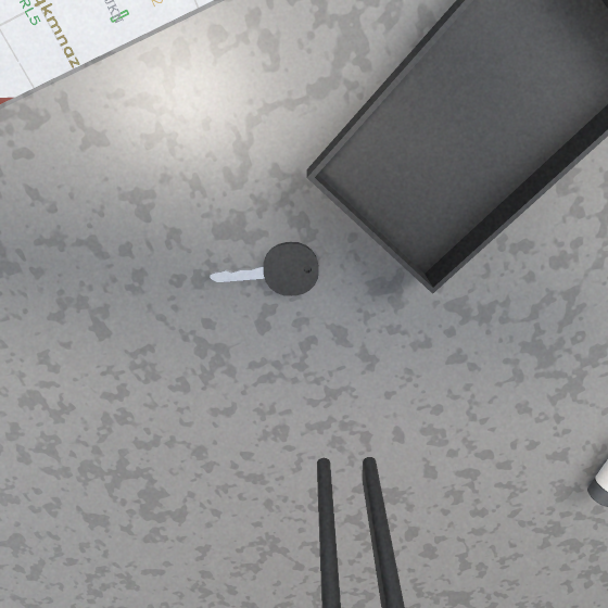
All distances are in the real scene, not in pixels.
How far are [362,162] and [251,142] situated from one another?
4.9cm

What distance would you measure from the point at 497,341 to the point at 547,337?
0.026 meters

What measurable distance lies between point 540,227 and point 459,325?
6.1 centimetres

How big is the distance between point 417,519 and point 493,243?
185 millimetres

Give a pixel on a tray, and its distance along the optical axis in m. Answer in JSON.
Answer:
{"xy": [471, 129], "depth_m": 0.205}

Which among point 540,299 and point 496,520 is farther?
point 496,520

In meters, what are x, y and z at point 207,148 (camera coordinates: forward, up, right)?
(0.211, 0.069, -0.042)

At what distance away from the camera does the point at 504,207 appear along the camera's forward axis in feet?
0.700

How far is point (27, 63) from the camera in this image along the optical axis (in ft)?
2.602

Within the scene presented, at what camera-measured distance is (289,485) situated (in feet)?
0.969

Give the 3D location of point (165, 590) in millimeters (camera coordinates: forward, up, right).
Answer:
(337, -201, -97)

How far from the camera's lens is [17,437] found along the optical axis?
279 millimetres

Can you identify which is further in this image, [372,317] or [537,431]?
[537,431]

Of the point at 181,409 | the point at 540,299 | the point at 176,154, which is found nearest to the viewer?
the point at 176,154

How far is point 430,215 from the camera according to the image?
22.1cm

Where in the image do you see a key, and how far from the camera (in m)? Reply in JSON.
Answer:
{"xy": [280, 269], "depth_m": 0.232}

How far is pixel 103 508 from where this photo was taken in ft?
0.996

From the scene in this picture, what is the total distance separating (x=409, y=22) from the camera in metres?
0.191

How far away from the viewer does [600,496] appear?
281 millimetres
